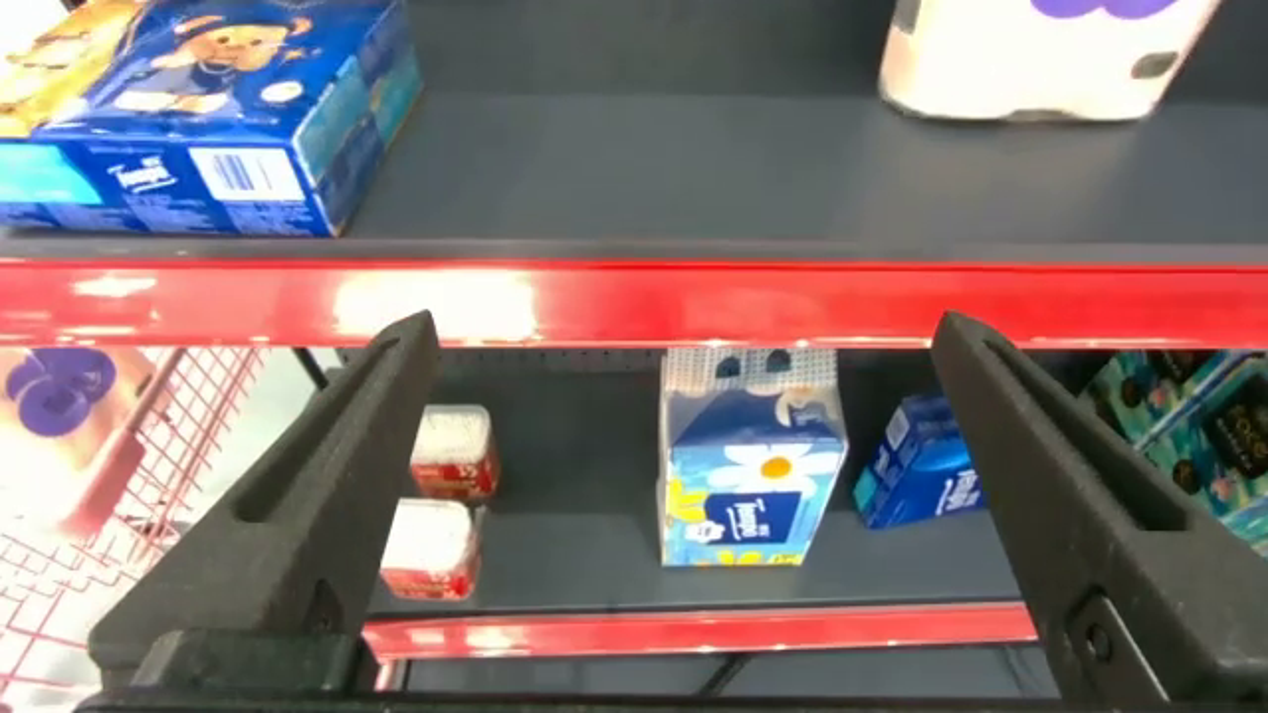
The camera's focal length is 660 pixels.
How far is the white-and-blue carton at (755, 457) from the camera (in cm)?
49.8
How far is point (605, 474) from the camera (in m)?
0.696
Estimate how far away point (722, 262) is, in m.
0.283
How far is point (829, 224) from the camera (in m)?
0.302
